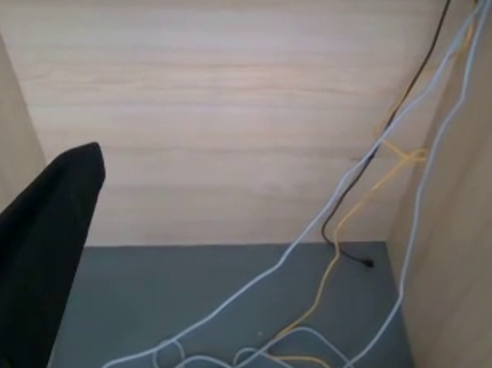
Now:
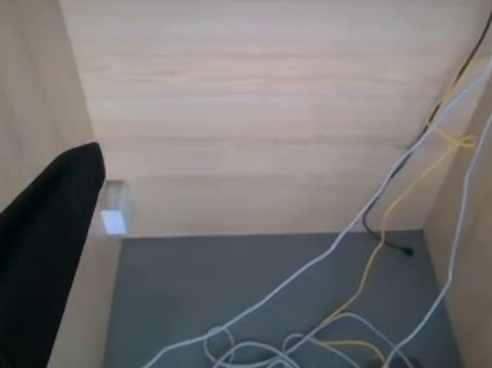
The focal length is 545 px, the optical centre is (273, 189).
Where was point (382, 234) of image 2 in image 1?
[336, 245]
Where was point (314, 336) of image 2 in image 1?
[267, 351]
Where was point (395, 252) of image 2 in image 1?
[355, 263]
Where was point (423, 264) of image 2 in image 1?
[384, 277]
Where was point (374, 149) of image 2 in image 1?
[328, 161]
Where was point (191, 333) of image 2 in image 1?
[140, 346]
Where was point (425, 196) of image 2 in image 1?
[384, 208]
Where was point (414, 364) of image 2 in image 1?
out of view
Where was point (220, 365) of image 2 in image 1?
out of view
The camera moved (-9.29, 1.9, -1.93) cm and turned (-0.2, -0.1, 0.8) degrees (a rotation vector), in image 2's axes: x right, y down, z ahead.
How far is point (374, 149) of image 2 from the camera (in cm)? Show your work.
Match in image 1: (328, 161)
Lens distortion: small
Corrected for the turn = (328, 161) rotated by (0.2, 0.1, -0.8) degrees = (329, 158)
Shift in x = 329 - 374 = -45 px
Pixels from centre = 329 - 273 = 56 px
Depth = (focal length × move right - pixels from centre × move ahead) / shift = (545 × (-9.29) - 56 × (-1.93)) / (-45) = (-5063.05 - (-108.08)) / (-45) = -4954.97 / (-45) = 110.1 cm
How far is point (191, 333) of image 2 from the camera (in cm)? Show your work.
Match in image 1: (140, 346)
Lens distortion: small
Corrected for the turn = (140, 346) rotated by (0.2, 0.1, -0.8) degrees = (143, 346)
Shift in x = 143 - 191 = -48 px
Pixels from centre = 143 - 273 = -130 px
Depth = (focal length × move right - pixels from centre × move ahead) / shift = (545 × (-9.29) - (-130) × (-1.93)) / (-48) = (-5063.05 - 250.9) / (-48) = -5313.95 / (-48) = 110.7 cm
